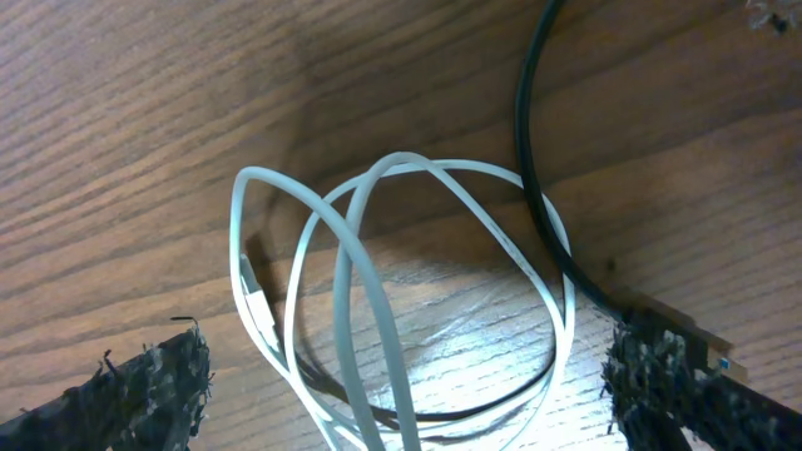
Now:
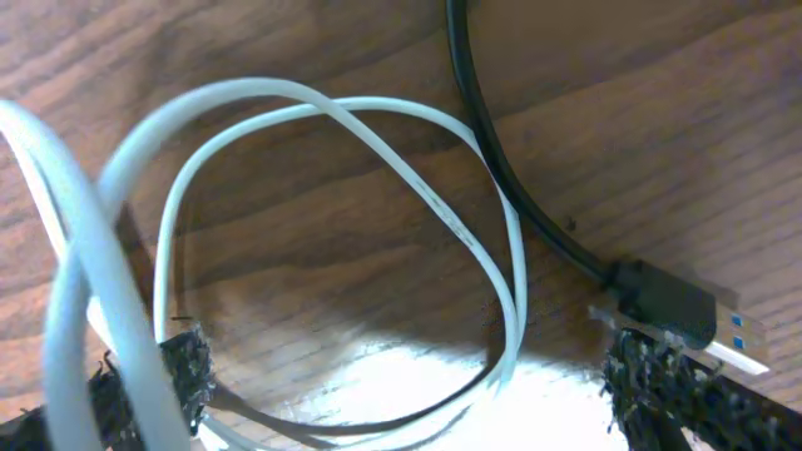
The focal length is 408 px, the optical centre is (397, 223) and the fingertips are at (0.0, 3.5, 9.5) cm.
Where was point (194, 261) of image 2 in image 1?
[314, 274]
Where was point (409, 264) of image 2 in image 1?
[480, 287]
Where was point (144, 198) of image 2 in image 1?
[281, 224]
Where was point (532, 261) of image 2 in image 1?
[576, 293]
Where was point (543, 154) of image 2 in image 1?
[590, 210]
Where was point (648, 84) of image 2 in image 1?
[674, 161]
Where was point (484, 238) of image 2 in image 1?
[541, 271]
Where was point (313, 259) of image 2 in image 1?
[407, 279]
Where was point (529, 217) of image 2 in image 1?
[565, 264]
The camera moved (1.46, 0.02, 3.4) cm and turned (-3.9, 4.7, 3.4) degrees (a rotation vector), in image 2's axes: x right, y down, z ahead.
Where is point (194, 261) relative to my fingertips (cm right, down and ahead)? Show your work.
In image 1: (314, 274)
Lens distortion: small
Corrected for the turn = (314, 274) rotated by (3.9, -4.7, -3.4) degrees = (282, 253)
Parallax in x = 282 - 194 = 88 px
Pixels from centre = 282 - 397 = -115 px
Depth = (focal length * move right - pixels from centre * move ahead) / parallax = (408 * 1.46 - (-115) * 3.4) / 88 = (595.68 - (-391)) / 88 = 986.68 / 88 = 11.2 cm
Right of the camera = (x - centre x) * depth / focal length = (194 - 397) * 11.2 / 408 = -5.6 cm
Down from the camera = (y - centre y) * depth / focal length = (261 - 223) * 11.2 / 408 = 1.0 cm
From the fingertips = (right, down, depth) - fingertips = (-5.6, 1.0, 11.2) - (0.0, 3.5, 9.5) = (-5.6, -2.5, 1.7) cm
Is that point where the fingertips would close? no
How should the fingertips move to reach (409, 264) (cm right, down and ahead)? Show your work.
In image 1: (480, 287)
Lens distortion: small
Corrected for the turn = (480, 287) rotated by (3.9, -4.7, -3.4) degrees = (448, 254)
Parallax in x = 448 - 409 = 39 px
Pixels from centre = 448 - 397 = 51 px
Depth = (focal length * move right - pixels from centre * move ahead) / parallax = (408 * 1.46 - 51 * 3.4) / 39 = (595.68 - 173.4) / 39 = 422.28 / 39 = 10.8 cm
Right of the camera = (x - centre x) * depth / focal length = (409 - 397) * 10.8 / 408 = 0.3 cm
Down from the camera = (y - centre y) * depth / focal length = (264 - 223) * 10.8 / 408 = 1.1 cm
From the fingertips = (right, down, depth) - fingertips = (0.3, 1.1, 10.8) - (0.0, 3.5, 9.5) = (0.3, -2.4, 1.3) cm
Is that point where the fingertips would close? no
